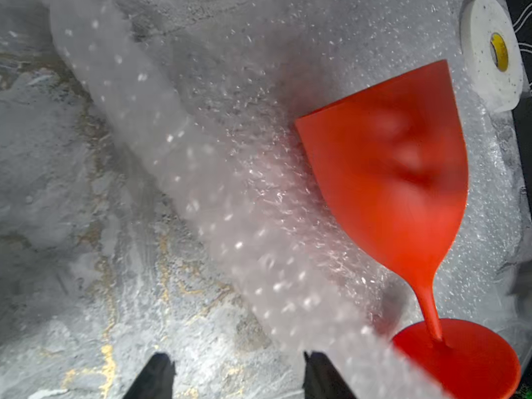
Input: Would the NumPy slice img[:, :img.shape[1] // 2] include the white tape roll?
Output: no
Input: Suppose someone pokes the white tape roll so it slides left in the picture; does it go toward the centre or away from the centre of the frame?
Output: toward the centre
